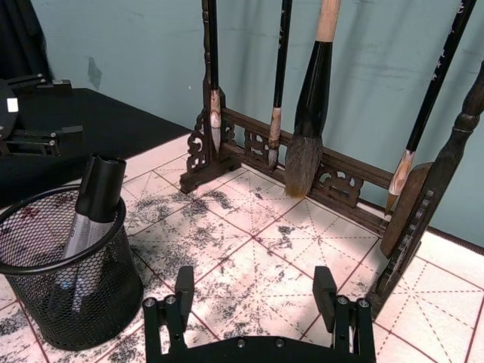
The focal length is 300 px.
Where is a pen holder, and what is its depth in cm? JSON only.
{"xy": [35, 226], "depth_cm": 24.2}
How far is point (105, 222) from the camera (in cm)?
21.0
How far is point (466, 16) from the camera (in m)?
0.160
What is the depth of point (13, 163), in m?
0.443
